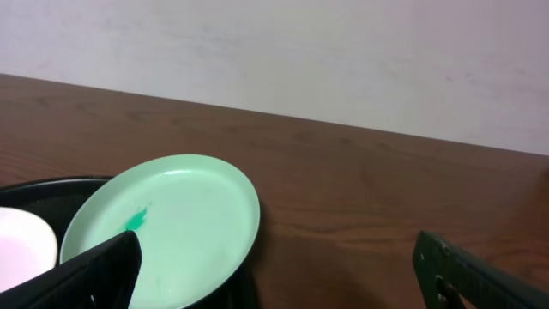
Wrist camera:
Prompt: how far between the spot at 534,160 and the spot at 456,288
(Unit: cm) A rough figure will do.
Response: approx. 70 cm

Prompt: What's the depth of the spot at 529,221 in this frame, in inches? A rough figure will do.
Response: approx. 16 in

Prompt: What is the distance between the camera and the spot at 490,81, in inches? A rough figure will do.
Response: approx. 21 in

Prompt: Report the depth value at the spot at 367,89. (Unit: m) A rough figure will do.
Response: approx. 0.57 m

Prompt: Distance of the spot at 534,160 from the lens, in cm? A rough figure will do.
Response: approx. 57 cm

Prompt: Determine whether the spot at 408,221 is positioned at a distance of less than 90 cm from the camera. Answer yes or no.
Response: yes

